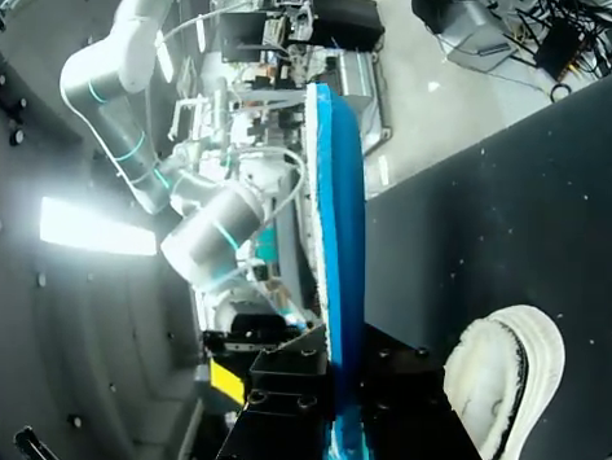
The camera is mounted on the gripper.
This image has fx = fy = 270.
For this photo, is the insole at [340, 235] or the shoe at [493, 382] closer to the camera?
insole
Pixel [131, 267] is less than 140 centimeters from camera, true?
no
What's the camera's distance to pixel [274, 84] (centimetres)? Leave out the unit.
211.2
The insole at [340, 235] is how far from the shoe at [493, 382] (centimetres)? Leave out the unit.
15.8
how far apart pixel [131, 267] and pixel [274, 84]
I need it in centimetres. Leave out the unit.
335.3
